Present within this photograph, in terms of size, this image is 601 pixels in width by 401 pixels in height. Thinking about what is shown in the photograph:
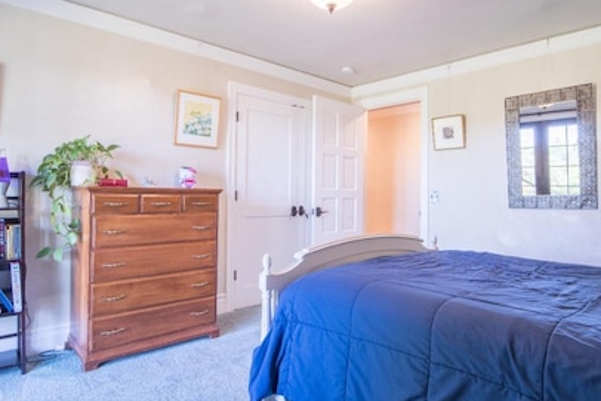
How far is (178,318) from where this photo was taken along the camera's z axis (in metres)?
2.93

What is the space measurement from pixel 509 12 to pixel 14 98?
11.4 ft

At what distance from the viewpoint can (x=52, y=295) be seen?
2901 millimetres

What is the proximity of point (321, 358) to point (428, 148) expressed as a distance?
3.12m

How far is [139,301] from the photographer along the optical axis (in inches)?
109

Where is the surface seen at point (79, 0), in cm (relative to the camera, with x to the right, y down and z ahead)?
(-156, -142, 287)

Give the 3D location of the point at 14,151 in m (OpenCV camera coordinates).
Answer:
(-1.88, -0.33, 2.73)

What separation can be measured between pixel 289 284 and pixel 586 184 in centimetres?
272

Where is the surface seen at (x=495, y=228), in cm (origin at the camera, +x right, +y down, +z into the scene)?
(182, 26, 362)

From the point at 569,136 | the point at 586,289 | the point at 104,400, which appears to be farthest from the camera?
the point at 569,136

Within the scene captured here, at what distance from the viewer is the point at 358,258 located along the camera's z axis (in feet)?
7.21

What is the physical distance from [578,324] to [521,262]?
1.18 meters

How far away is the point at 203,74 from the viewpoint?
3625 mm

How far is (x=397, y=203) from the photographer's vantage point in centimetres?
608

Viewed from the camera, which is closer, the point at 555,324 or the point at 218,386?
the point at 555,324

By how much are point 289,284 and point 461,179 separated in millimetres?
2694

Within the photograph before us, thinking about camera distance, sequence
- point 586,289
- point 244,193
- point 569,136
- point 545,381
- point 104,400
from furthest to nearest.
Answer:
point 244,193, point 569,136, point 104,400, point 586,289, point 545,381

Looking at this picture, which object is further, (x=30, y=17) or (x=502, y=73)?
(x=502, y=73)

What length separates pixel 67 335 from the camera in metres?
2.94

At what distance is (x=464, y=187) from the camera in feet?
12.6

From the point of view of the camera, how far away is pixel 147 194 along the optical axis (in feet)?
9.05

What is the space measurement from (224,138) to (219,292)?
1.44 metres
